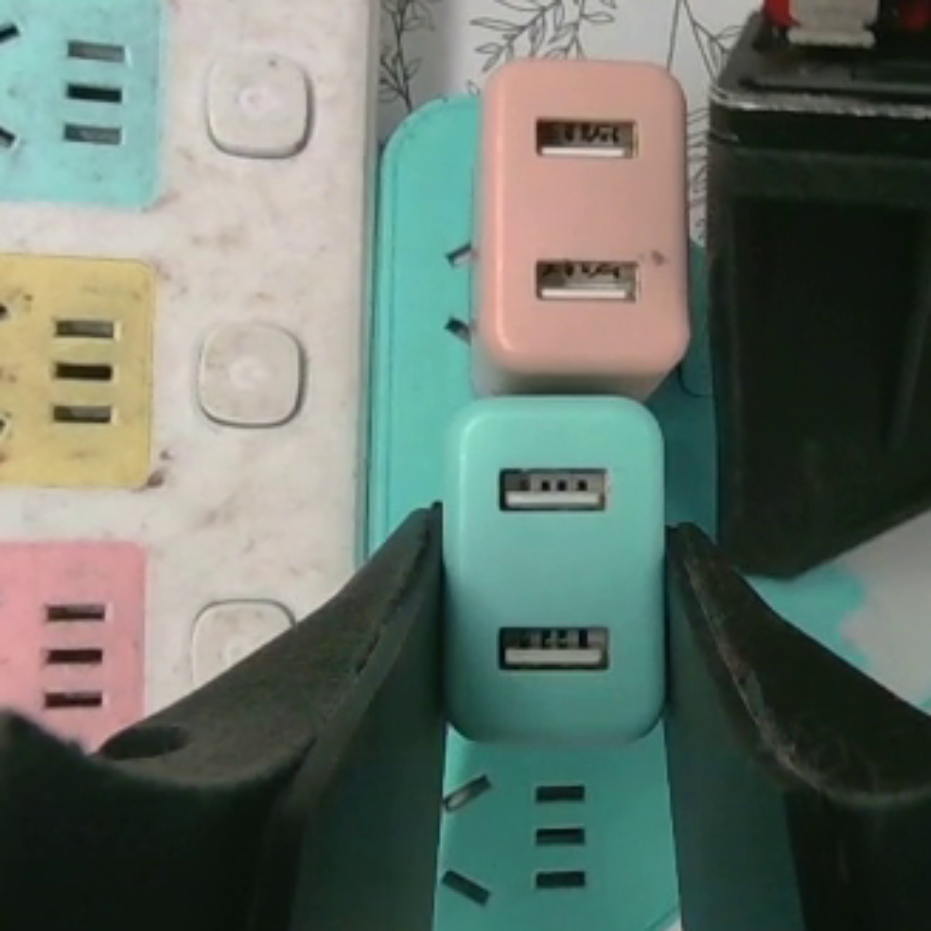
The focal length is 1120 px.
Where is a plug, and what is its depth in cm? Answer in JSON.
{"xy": [583, 137], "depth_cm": 13.2}
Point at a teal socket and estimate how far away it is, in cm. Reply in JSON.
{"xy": [41, 66], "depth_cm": 16.0}
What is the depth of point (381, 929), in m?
0.082
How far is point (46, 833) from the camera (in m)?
0.037
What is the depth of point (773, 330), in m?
0.137
